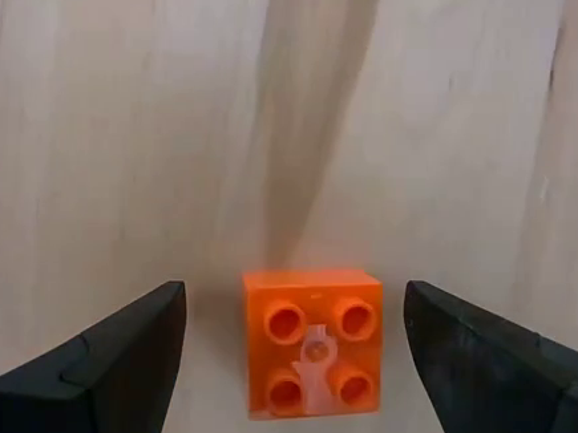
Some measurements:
Operator: Checking: how far is the square orange block at (312, 343) from my camera right now?
Robot: 0.099 m.
Operator: Checking: how far is the surface at (274, 207) from my camera right now?
Robot: 0.118 m.
Operator: Checking: how far is the surface at (249, 295) from my camera right now?
Robot: 0.097 m.
